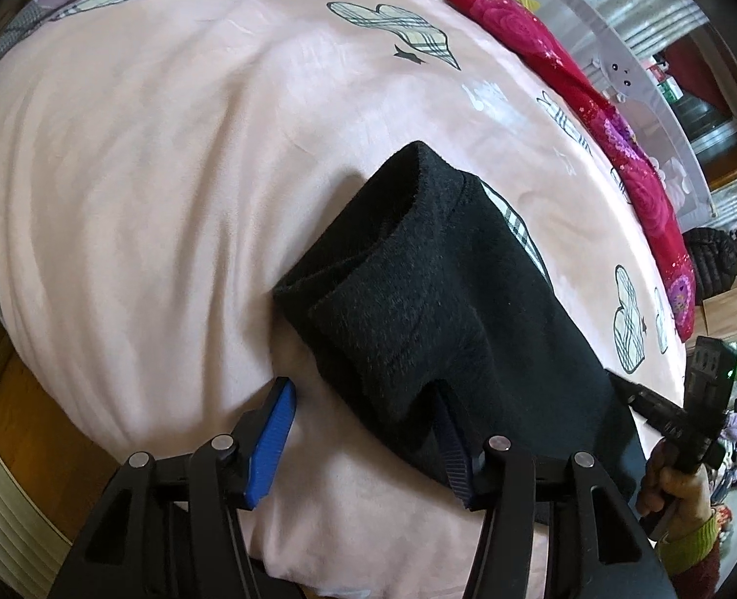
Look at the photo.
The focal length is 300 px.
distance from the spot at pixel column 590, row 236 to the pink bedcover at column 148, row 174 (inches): 20.4
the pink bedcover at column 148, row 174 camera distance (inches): 4.6
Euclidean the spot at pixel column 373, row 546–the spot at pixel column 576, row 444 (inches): 7.6
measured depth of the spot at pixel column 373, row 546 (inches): 4.6
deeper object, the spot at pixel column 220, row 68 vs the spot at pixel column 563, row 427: spot at pixel column 563, row 427
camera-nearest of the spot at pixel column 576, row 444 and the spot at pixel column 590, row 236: spot at pixel column 576, row 444
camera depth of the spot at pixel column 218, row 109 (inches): 5.7
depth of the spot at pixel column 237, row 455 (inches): 2.7
